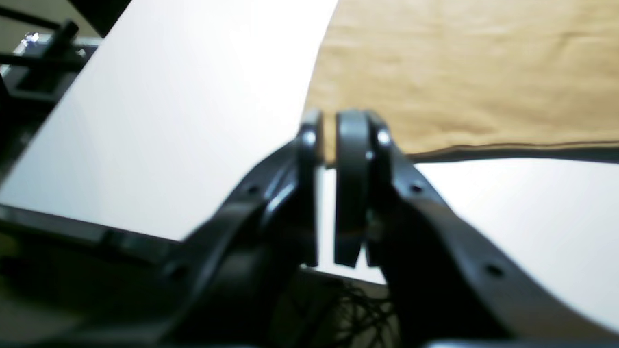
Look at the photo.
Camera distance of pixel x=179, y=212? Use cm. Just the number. 25.9
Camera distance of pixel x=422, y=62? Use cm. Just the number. 26.4
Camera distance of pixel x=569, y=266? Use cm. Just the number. 18.5
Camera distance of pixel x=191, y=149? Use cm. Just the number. 28.2
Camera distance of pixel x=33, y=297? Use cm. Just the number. 108.6
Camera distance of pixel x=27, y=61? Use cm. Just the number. 90.0
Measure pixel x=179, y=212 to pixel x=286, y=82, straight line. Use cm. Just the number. 12.3
